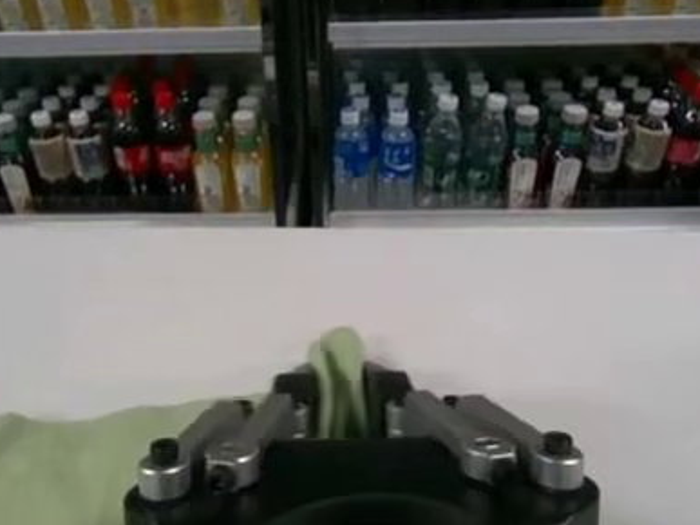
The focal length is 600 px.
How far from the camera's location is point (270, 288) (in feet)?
0.869

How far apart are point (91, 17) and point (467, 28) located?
588 mm

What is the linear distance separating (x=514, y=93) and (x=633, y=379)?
920 millimetres

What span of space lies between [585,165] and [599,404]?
92.4 centimetres

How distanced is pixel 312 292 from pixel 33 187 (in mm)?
1019

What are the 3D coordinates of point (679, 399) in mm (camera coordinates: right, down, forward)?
(118, 49, 219)

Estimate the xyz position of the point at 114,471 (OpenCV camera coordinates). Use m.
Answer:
(-0.089, 0.079, 0.224)

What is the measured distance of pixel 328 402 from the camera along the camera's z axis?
9.30 inches

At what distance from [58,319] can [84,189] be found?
3.073 ft

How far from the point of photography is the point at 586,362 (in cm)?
23.3

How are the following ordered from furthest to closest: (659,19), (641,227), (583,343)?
(641,227) → (659,19) → (583,343)

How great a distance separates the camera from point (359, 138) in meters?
1.013

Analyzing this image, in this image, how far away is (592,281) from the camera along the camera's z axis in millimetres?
275

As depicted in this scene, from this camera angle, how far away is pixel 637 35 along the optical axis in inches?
36.03

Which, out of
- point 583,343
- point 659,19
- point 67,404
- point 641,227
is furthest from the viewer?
point 641,227

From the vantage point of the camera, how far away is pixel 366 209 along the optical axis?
1.089m

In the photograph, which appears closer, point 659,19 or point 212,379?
point 212,379

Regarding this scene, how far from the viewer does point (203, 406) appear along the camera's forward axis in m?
0.210

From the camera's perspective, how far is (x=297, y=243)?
0.963ft

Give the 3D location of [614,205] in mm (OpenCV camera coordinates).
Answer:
(469, -101, 1083)

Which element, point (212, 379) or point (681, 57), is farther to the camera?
point (681, 57)

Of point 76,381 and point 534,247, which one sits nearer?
point 76,381

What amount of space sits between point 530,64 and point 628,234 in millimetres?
959
